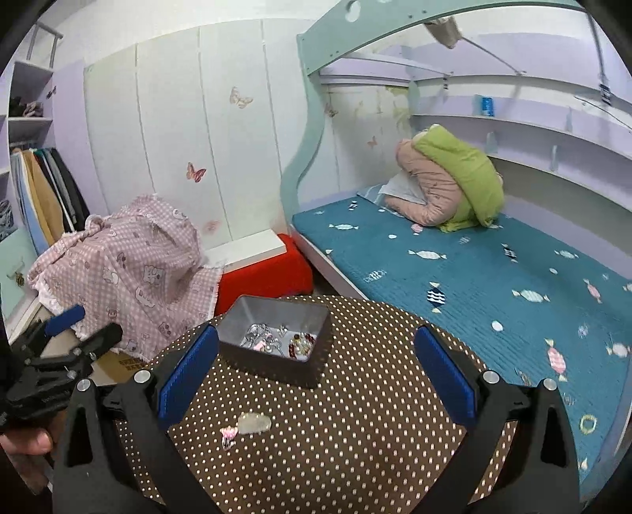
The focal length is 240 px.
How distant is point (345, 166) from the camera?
1.620 metres

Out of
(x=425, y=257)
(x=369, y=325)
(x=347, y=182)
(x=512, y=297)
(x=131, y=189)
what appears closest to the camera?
(x=369, y=325)

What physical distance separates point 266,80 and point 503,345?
1.700 meters

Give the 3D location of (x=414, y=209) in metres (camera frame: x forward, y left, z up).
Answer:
(1.260, -0.551, 0.268)

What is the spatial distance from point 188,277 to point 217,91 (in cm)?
107.2

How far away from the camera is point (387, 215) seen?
1.422 meters

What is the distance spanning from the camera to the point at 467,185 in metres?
1.022

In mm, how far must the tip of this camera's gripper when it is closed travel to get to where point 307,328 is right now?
238

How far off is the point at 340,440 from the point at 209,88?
159.0 cm

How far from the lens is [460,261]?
925 millimetres

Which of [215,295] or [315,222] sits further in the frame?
[315,222]

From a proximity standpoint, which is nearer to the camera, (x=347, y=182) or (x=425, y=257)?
(x=425, y=257)

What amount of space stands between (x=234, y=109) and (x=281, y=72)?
1.256ft

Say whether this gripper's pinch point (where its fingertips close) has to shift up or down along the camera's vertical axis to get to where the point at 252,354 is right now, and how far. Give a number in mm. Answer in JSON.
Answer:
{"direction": "down", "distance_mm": 81}

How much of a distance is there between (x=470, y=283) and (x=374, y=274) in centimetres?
39.2

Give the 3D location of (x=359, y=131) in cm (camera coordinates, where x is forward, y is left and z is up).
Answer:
(154.3, -31.0, 89.1)

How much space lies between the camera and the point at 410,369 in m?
0.281

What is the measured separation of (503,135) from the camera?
1.002m

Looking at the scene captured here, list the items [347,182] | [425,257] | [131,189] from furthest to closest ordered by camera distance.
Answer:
1. [347,182]
2. [131,189]
3. [425,257]

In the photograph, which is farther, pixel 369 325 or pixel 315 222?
pixel 315 222

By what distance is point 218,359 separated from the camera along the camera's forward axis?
338 mm

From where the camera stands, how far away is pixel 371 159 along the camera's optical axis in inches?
65.90

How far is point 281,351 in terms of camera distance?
13.34 inches

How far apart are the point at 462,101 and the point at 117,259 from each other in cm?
205.6

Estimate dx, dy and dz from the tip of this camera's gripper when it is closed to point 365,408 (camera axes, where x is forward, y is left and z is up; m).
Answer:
(0.116, -0.058, -0.142)

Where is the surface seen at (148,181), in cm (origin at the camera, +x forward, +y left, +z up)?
(114.1, 98.5, 44.8)

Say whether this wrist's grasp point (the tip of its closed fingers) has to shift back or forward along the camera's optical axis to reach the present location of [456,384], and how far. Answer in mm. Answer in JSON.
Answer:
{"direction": "back", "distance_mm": 63}
